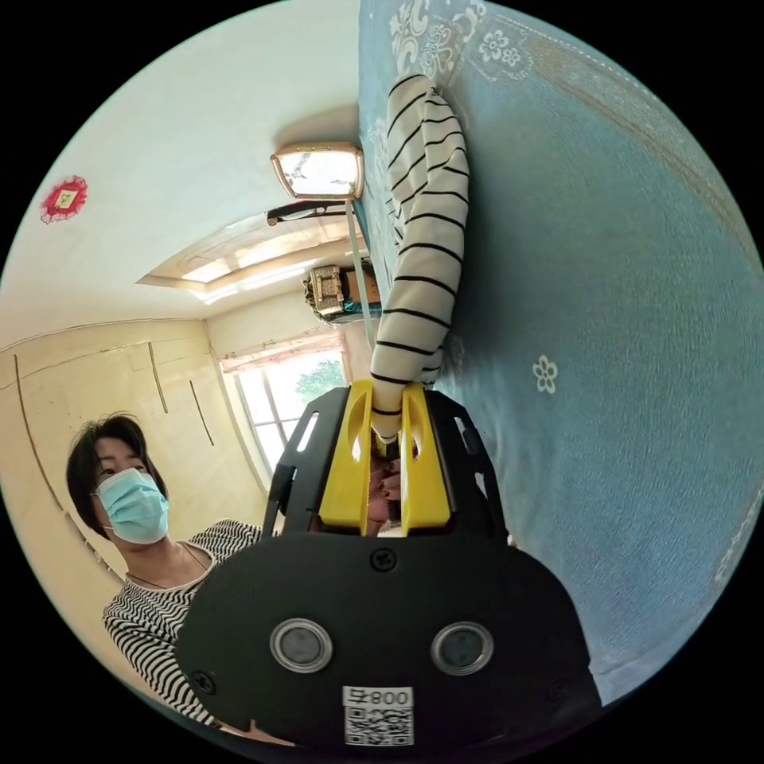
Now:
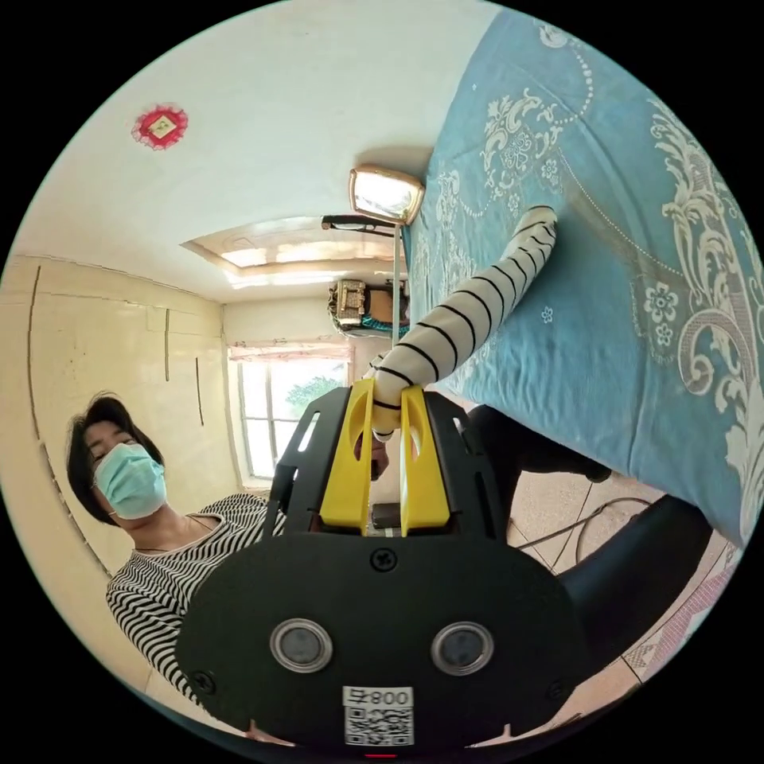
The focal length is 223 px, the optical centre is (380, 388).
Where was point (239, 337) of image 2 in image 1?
[227, 349]
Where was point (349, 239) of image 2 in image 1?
[306, 226]
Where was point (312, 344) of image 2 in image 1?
[301, 340]
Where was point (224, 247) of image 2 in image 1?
[180, 270]
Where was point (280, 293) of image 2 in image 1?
[257, 295]
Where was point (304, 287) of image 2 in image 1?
[277, 285]
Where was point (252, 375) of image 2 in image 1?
[250, 382]
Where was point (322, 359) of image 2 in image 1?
[314, 353]
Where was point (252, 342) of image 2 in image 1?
[242, 350]
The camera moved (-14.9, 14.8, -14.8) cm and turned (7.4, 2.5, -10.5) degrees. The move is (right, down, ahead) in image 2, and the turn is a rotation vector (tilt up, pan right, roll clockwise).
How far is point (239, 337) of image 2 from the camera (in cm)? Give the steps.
Match in image 1: (227, 349)
Lens distortion: too large to triangulate
Estimated depth ≈ 328.9 cm
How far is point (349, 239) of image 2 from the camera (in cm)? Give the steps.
Match in image 1: (306, 226)
Lens distortion: too large to triangulate
Estimated depth ≈ 168.2 cm
